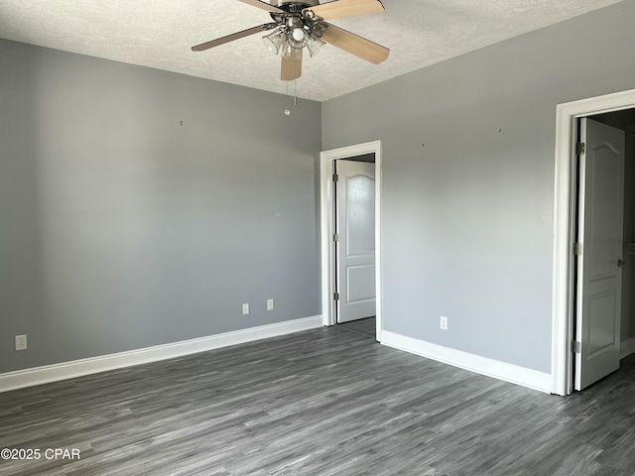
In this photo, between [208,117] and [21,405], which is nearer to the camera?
[21,405]

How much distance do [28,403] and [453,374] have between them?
11.1ft

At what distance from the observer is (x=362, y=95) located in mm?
4738

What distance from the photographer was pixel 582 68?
299 cm

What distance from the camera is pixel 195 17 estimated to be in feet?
9.62

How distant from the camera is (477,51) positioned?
3.62 meters

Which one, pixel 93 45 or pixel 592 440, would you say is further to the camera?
pixel 93 45

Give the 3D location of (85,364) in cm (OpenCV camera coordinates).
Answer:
(-203, 111, 372)

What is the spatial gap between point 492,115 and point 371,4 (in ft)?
6.26

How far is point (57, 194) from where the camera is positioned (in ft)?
11.8

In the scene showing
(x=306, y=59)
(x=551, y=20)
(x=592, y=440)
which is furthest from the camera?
(x=306, y=59)

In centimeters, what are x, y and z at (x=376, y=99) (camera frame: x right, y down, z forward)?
(63, -148, 457)

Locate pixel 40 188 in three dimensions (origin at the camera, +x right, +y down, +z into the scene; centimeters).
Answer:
(-228, -40, 351)

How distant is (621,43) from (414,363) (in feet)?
9.61

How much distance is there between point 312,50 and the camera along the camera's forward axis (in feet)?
7.90

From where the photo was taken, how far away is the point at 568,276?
10.3 ft

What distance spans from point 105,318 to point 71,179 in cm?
125

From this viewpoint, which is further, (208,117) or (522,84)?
(208,117)

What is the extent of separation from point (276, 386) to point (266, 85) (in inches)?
121

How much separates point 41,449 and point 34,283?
148 cm

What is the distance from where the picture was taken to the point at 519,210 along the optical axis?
3.38 meters

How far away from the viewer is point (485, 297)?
3.64m

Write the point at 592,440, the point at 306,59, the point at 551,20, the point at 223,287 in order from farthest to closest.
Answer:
the point at 223,287 → the point at 306,59 → the point at 551,20 → the point at 592,440
